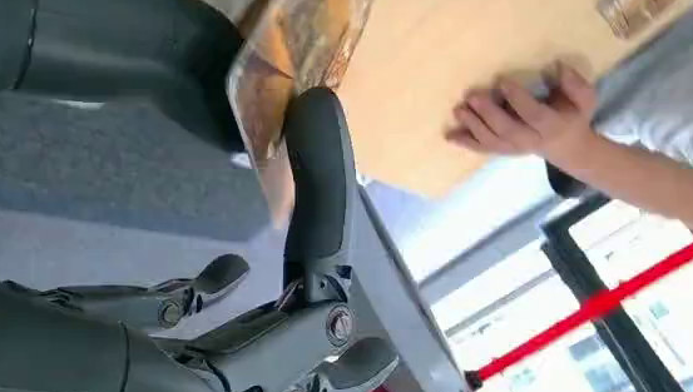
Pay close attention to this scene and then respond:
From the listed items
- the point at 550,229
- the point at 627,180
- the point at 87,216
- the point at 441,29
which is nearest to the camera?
the point at 441,29

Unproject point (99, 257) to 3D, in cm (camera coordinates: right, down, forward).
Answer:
(-85.5, 21.3, 180.0)

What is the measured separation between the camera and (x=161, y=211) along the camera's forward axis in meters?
1.731

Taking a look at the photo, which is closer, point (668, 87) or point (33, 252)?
point (668, 87)

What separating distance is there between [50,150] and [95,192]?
0.223 meters

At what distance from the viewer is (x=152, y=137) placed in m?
1.448

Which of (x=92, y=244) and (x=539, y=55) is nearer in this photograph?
(x=539, y=55)

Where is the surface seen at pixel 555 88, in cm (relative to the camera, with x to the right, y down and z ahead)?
(21.1, -10.9, 57.5)

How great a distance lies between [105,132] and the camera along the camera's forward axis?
4.462 feet

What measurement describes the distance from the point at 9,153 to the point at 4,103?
0.567ft

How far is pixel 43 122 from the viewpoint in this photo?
49.08 inches

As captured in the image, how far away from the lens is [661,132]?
0.901 m

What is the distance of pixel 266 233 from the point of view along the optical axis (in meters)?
2.136

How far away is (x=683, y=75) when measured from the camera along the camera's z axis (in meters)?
0.847

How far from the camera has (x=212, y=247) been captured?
6.709ft

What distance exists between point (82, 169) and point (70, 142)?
0.121 m

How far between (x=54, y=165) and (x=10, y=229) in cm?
29.8
